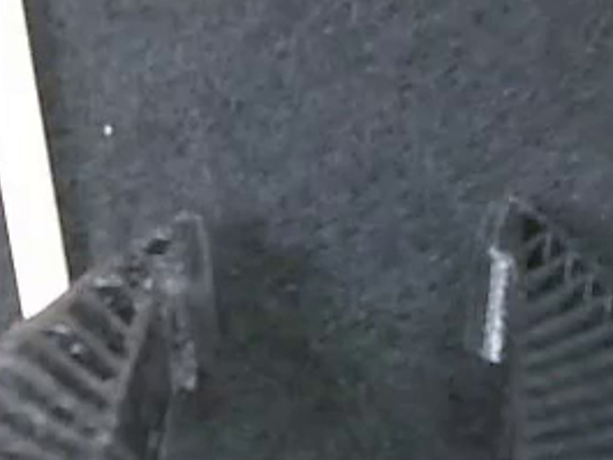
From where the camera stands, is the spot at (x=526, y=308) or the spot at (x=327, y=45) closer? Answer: The spot at (x=526, y=308).
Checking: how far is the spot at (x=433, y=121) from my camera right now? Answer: 13.6 cm.
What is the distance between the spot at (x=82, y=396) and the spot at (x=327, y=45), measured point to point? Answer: 5.6 cm.
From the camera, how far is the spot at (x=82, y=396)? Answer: 10.0 cm.
